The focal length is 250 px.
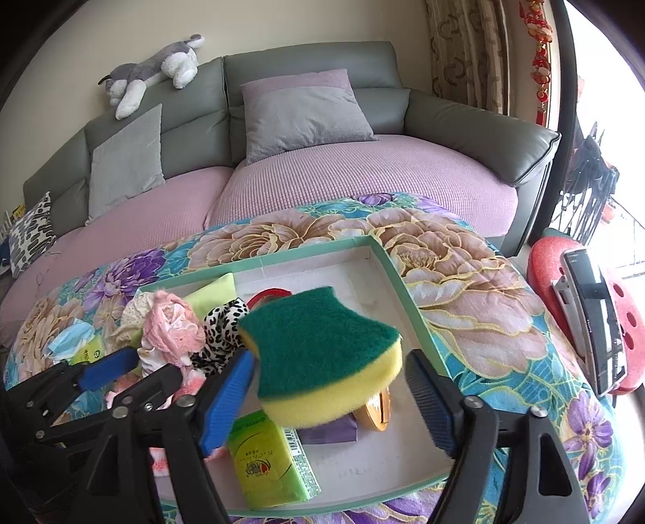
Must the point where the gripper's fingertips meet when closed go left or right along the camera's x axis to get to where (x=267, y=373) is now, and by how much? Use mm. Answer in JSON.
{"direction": "left", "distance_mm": 29}

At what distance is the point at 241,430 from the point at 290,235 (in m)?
0.257

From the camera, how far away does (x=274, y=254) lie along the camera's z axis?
25.6 cm

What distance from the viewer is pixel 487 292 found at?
0.673 feet

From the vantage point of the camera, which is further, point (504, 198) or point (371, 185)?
point (504, 198)

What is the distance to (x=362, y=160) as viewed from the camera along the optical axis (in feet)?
1.760

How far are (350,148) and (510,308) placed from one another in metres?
0.588

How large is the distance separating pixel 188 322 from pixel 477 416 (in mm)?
176

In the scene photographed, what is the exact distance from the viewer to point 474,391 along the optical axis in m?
0.148

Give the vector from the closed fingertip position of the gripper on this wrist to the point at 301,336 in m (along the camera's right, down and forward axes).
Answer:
(-0.015, -0.009, 0.003)

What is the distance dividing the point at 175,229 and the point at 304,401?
490 millimetres

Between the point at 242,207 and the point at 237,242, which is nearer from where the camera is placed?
the point at 237,242

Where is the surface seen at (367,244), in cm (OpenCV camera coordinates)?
(4.4, -4.4, 26.1)

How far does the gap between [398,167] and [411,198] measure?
17.3 centimetres

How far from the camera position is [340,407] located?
103mm

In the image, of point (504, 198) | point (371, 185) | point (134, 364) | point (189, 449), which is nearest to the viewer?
point (189, 449)

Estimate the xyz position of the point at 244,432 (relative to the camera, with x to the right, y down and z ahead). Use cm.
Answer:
(-5.3, 9.5, 13.3)

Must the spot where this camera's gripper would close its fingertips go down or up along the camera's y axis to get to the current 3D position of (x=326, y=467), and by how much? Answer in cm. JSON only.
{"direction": "down", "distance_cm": 8.7}

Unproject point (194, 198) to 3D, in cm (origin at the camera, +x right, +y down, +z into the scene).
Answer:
(-34.0, -22.2, 54.6)

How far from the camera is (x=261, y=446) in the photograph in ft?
0.408

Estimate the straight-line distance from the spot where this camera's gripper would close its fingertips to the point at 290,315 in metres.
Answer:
0.038

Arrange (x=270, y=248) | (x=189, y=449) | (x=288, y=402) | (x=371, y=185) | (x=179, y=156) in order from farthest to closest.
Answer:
1. (x=179, y=156)
2. (x=371, y=185)
3. (x=270, y=248)
4. (x=288, y=402)
5. (x=189, y=449)

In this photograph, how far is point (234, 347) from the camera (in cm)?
17.1

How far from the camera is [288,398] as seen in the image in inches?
3.93

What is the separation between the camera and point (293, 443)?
0.408 ft

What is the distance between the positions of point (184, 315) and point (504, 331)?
0.255 metres

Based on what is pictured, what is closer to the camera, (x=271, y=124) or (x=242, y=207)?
(x=242, y=207)
